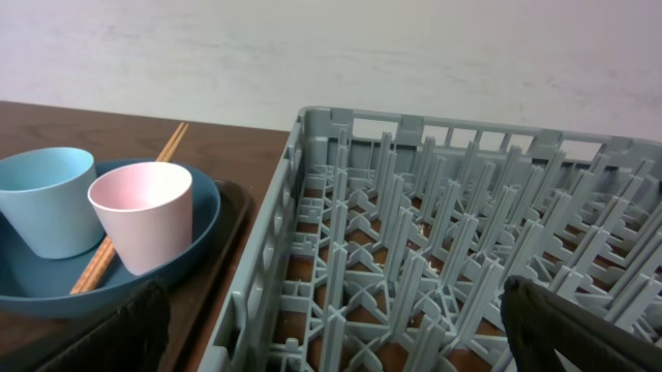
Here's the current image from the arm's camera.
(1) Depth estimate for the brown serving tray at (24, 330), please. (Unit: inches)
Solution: 9.9 inches
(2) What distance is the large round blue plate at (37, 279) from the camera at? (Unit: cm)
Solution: 28.6 centimeters
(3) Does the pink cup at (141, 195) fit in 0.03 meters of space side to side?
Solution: no
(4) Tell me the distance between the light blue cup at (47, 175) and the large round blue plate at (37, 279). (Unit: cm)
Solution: 9.2 centimeters
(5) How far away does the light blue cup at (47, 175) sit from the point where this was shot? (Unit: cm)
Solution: 30.3 centimeters
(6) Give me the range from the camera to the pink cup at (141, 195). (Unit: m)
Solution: 0.304 meters
